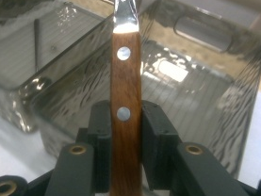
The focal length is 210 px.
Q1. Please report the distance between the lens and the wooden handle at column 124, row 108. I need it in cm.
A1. 8.0

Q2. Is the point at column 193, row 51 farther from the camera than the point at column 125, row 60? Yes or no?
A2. Yes.

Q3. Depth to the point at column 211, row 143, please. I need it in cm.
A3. 24.5

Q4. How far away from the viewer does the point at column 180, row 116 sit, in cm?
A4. 27.1

